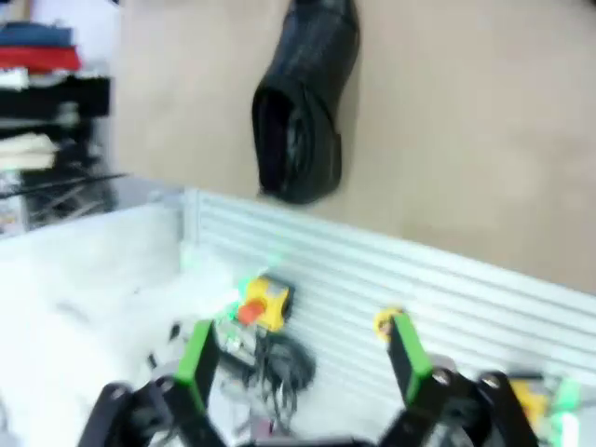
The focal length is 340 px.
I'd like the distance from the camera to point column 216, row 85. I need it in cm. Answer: 43.5cm
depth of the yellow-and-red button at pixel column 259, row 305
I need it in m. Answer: 0.588m
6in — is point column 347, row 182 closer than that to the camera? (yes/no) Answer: no
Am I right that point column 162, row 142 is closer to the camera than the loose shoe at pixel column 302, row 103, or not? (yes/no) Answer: no
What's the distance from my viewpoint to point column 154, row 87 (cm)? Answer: 51.0cm
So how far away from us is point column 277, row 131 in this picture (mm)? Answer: 306mm
